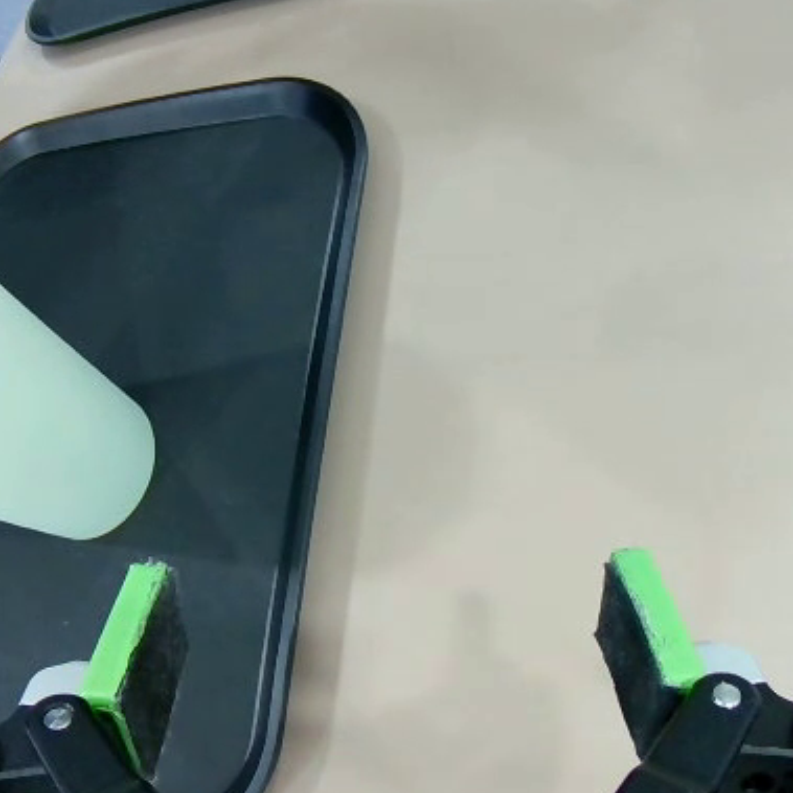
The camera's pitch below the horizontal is 64°.
